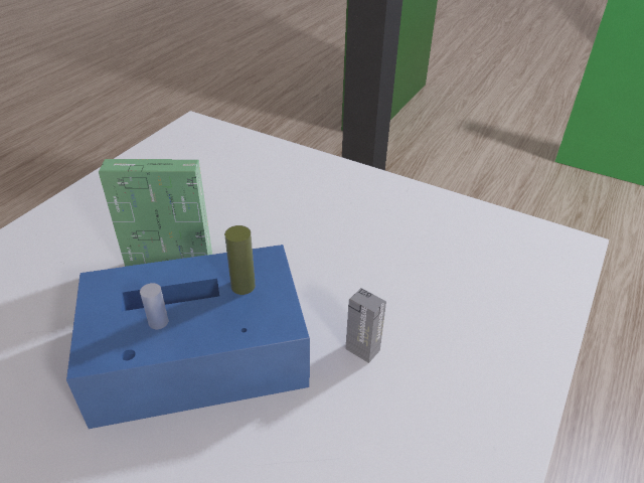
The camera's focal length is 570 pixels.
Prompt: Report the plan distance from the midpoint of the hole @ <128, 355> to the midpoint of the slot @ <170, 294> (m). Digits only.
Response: 0.066

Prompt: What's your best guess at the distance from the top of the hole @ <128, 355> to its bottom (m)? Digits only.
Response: 0.005

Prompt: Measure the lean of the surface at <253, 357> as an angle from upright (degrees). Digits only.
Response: 0

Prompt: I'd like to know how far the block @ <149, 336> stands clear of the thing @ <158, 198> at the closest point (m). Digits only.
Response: 0.043

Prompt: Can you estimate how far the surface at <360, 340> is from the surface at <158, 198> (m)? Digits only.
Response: 0.223

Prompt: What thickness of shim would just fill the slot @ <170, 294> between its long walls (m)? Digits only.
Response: 0.022

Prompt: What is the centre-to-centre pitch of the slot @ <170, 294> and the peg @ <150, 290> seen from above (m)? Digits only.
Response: 0.031

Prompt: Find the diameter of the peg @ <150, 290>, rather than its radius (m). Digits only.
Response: 0.015

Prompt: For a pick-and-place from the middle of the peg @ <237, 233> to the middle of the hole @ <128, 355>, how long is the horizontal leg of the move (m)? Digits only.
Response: 0.107

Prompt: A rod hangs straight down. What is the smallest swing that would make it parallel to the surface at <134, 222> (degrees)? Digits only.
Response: 0

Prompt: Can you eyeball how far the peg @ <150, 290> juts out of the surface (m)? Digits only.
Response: 0.035

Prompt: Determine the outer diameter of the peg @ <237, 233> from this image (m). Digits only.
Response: 0.020

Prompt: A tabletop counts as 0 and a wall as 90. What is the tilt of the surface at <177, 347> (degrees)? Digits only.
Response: 0

